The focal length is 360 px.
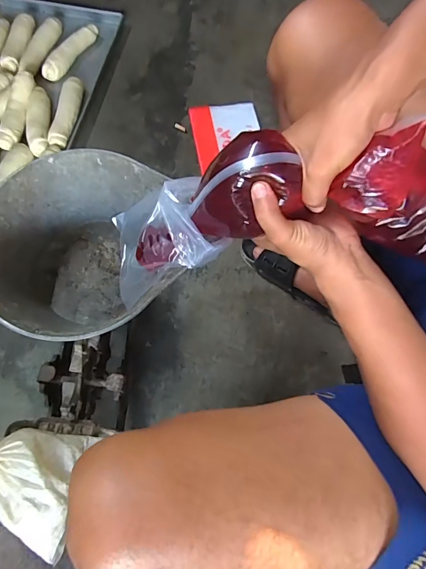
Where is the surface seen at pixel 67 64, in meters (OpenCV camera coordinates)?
(-0.371, -0.547, 0.877)

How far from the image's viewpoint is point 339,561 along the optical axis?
0.274 m

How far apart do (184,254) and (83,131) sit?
0.595m

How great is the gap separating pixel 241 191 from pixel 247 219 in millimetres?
26

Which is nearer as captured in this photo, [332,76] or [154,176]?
[332,76]

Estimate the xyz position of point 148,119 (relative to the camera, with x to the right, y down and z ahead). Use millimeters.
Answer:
(-161, -388, 852)

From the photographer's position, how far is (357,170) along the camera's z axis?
31.9 centimetres

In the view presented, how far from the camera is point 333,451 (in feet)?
1.019

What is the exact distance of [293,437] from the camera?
315 millimetres

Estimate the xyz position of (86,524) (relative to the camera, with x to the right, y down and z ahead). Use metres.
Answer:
(-0.088, 0.164, 0.236)

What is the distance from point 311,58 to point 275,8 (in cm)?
80.2

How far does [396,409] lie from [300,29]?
38.4cm

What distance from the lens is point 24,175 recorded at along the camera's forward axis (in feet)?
1.477

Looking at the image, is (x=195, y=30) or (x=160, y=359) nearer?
(x=160, y=359)

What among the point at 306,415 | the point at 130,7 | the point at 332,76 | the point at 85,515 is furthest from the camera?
the point at 130,7

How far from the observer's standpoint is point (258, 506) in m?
0.257

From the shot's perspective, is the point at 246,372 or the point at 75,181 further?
the point at 246,372

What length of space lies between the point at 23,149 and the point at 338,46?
66.4 cm

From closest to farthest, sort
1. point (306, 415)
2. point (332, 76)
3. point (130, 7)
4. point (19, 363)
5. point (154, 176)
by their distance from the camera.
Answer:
1. point (306, 415)
2. point (332, 76)
3. point (154, 176)
4. point (19, 363)
5. point (130, 7)

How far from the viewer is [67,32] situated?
948 mm

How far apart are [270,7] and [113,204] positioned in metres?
0.857

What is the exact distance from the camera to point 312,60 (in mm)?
396

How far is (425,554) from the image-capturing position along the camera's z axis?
0.320 metres
